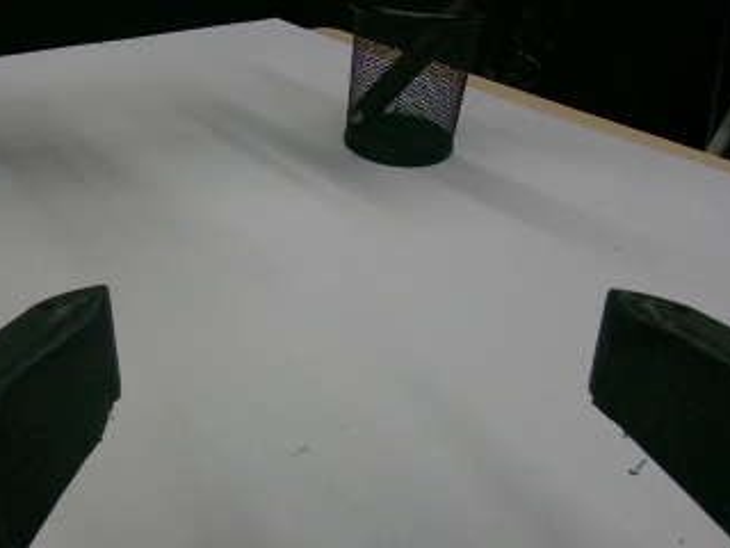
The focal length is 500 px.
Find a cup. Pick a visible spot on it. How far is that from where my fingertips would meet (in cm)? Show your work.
Where the fingertips would meet: at (350, 302), depth ≈ 11.2 cm
Cup: at (409, 87), depth ≈ 31.8 cm
Forward = object depth - fingertip depth = 31.8 - 11.2 = 20.6 cm
Right of the fingertips ≈ 5.4 cm
Down from the fingertips ≈ -12.6 cm
Distance = √(forward² + right² + down²) = √(20.6² + 5.4² + (-12.6)²) = 24.7 cm
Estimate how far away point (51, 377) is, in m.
0.068
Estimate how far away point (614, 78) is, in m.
1.528
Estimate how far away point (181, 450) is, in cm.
17.6
